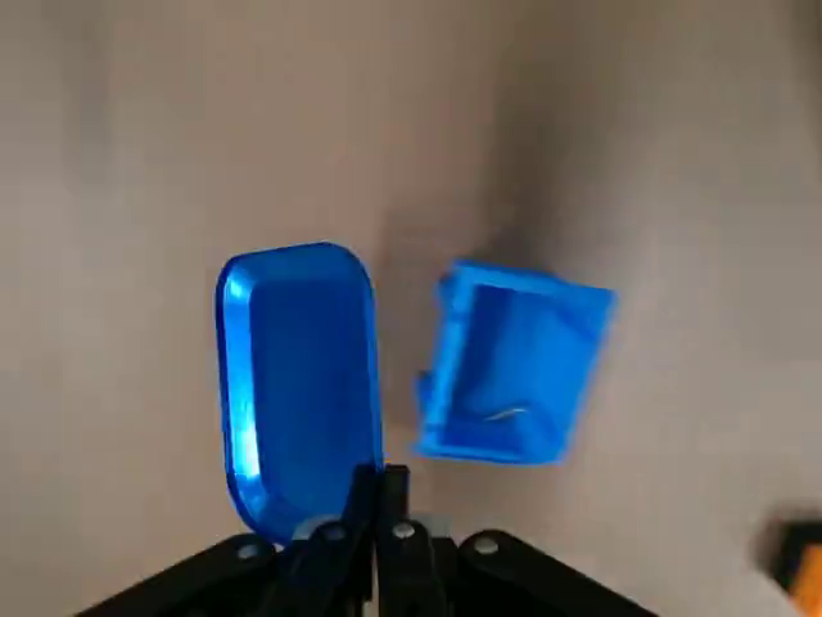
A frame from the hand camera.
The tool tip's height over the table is 0.267 metres.
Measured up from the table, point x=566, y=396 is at 0.066 metres.
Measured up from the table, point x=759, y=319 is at 0.000 metres.
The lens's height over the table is 0.397 metres.
